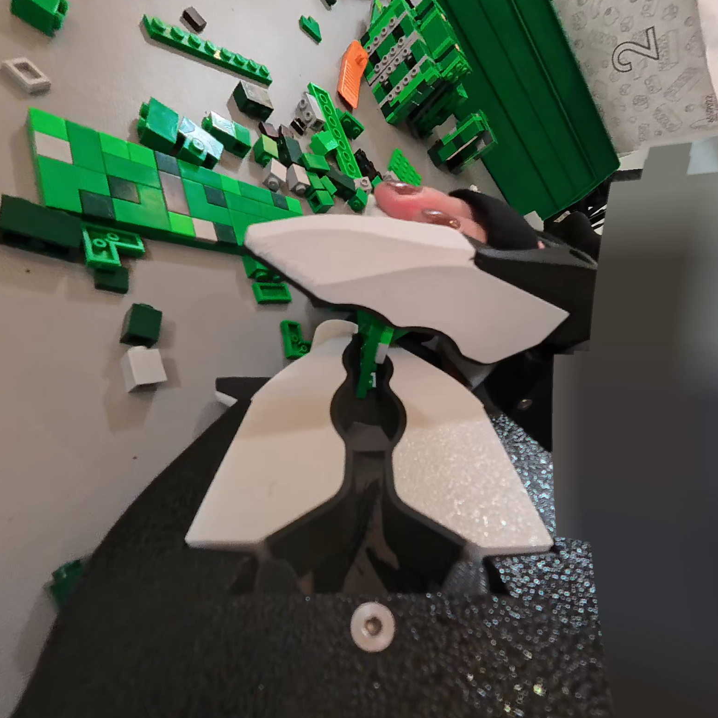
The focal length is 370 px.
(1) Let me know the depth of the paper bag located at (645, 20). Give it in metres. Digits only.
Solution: 0.334
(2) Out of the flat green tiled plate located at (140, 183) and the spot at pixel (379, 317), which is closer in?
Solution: spot at pixel (379, 317)
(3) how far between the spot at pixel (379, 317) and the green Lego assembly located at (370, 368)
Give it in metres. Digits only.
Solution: 0.024
